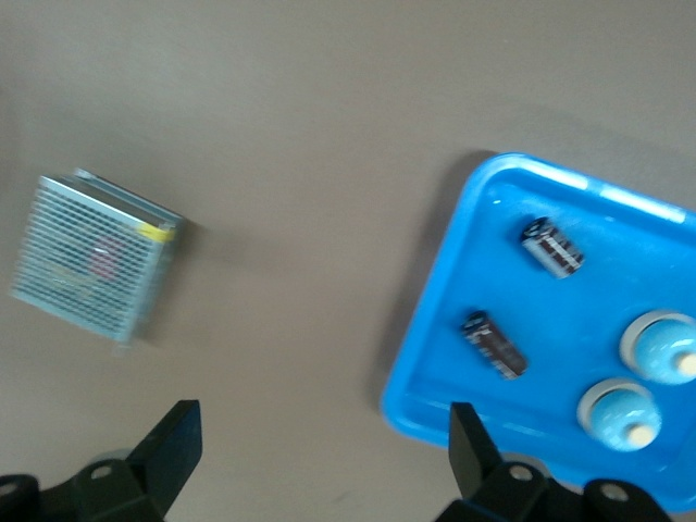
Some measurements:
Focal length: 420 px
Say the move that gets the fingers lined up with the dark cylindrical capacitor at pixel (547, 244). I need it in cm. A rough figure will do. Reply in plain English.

In its own frame, the gripper should go toward the dark cylindrical capacitor at pixel (547, 244) by 17 cm right and 6 cm up.

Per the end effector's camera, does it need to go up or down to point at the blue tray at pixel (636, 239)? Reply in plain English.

In the wrist camera frame, the gripper points at the blue tray at pixel (636, 239) by going up.

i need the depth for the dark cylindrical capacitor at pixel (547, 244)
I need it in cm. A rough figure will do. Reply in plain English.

The distance between the lens and the dark cylindrical capacitor at pixel (547, 244) is 34 cm.

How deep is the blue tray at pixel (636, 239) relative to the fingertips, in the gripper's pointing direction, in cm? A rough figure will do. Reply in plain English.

The along-axis distance from the fingertips to the blue tray at pixel (636, 239) works out to 20 cm.

